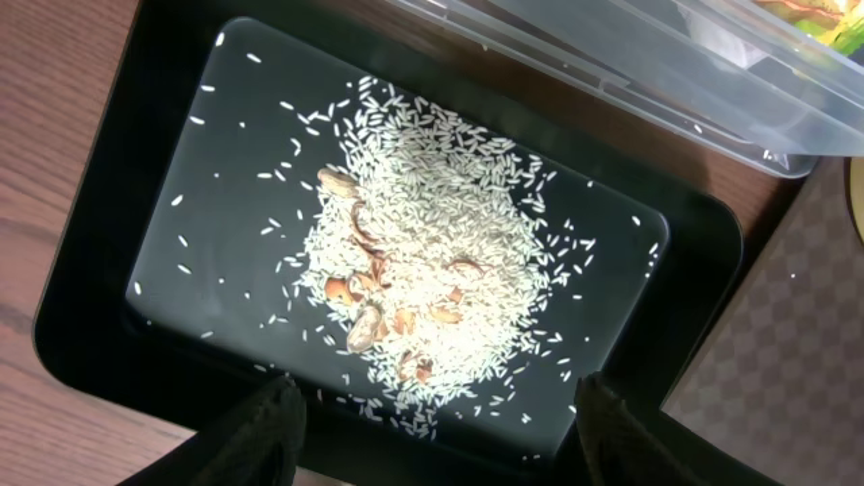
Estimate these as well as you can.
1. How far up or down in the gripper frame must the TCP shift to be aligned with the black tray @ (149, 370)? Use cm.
down by 7.5 cm
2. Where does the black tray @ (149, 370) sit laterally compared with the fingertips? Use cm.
left by 13.8 cm
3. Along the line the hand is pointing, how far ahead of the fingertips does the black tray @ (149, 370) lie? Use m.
0.090 m
